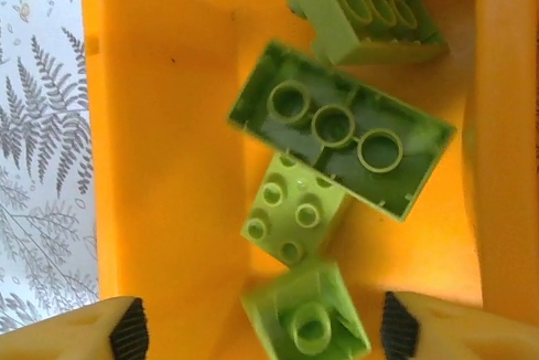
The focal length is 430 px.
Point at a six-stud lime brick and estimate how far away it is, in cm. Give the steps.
Location: (298, 208)
Edge pixels: (257, 194), (329, 233)
Span in the image = sqrt((329 - 257)^2 + (233 - 194)^2) = 82 px
Actual span: about 3.1 cm
Distance from the camera = focal length * actual span / span in the image = 430 * 3.1 / 82 = 16.3 cm
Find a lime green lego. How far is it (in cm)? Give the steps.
Location: (303, 316)
Edge pixels: (265, 349), (351, 302)
Span in the image = sqrt((351 - 265)^2 + (349 - 302)^2) = 98 px
Actual span: about 3.2 cm
Distance from the camera = focal length * actual span / span in the image = 430 * 3.2 / 98 = 14.0 cm
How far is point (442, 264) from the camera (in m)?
0.158
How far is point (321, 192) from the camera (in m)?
0.157
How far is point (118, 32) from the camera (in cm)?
13.5
